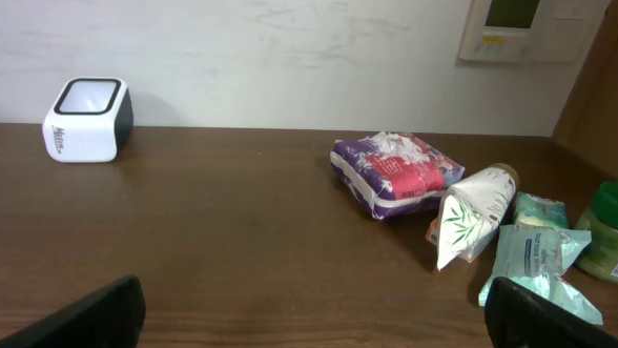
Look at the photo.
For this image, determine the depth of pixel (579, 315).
I'd estimate 0.267 meters.
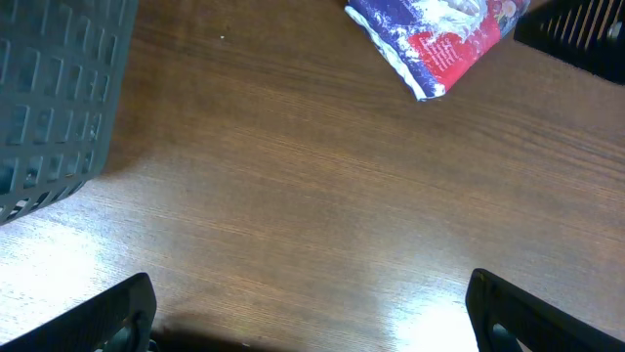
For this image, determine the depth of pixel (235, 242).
I'd estimate 0.365 meters.
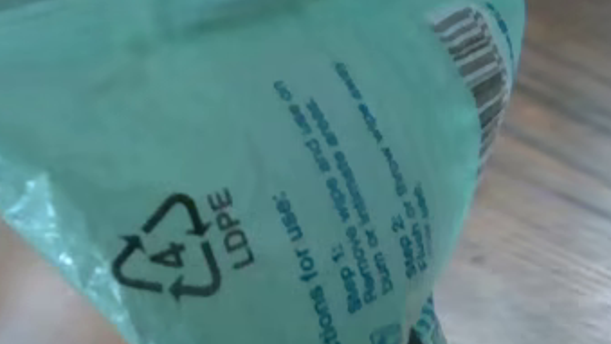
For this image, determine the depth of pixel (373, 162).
I'd estimate 0.060 meters.
